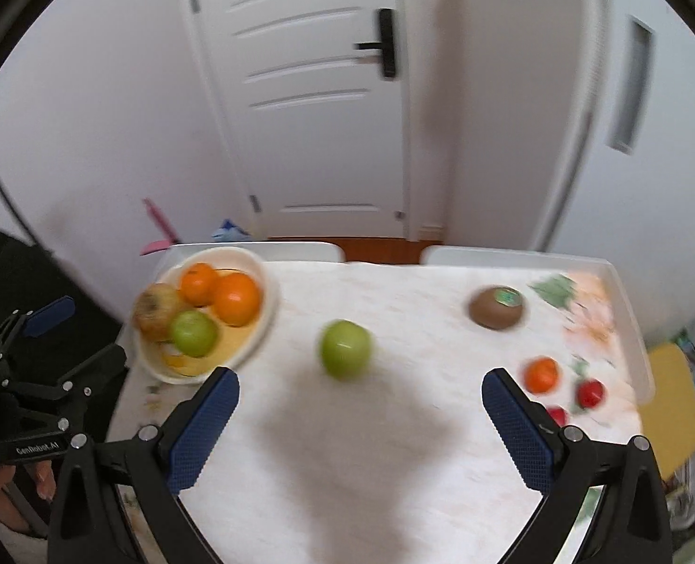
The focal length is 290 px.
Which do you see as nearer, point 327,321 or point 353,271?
point 327,321

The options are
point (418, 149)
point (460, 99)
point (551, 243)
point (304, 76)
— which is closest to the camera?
point (551, 243)

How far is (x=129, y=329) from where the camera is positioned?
30.3cm

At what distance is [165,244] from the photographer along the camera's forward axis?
0.54m

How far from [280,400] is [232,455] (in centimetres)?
7.8

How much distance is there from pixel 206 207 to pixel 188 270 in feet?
3.02

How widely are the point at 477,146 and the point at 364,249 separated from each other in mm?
833

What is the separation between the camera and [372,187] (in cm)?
124.2

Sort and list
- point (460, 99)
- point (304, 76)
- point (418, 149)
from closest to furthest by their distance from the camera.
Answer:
point (460, 99)
point (304, 76)
point (418, 149)

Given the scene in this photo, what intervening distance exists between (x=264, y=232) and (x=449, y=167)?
40.11 inches

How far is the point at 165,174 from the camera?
2.719ft

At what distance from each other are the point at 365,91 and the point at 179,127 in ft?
2.33

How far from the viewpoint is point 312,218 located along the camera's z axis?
1435mm

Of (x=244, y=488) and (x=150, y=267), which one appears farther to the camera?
(x=150, y=267)

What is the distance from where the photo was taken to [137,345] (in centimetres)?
27.9

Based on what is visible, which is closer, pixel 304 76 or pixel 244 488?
pixel 244 488

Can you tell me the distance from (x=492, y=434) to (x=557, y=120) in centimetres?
37.7

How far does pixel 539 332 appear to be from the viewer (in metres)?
0.27

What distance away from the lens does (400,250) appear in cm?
139.8

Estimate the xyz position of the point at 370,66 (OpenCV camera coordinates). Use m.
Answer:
(0.074, -0.770, 0.816)

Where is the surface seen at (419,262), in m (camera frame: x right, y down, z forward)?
(0.338, -0.093, 1.338)

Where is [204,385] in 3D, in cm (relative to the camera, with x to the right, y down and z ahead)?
(-5.1, 3.6, 8.9)

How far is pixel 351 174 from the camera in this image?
1.20m
